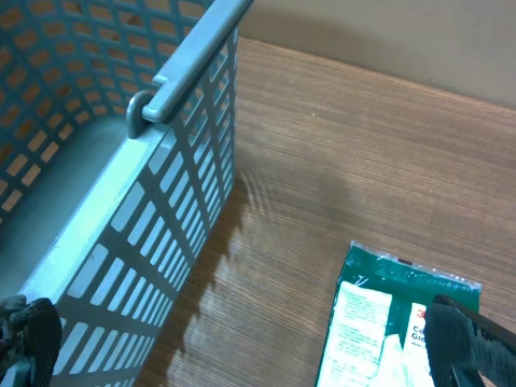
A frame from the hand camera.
Left/right offset of the basket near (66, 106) with respect to the end effector? Use centimetres.

Left: 22.7 cm.

How far are the gripper fingertips from the green packet? Use centimetres.

31.1 cm.

Where along the depth axis is the basket, counting from the camera? Use centimetres.

44.3 cm.

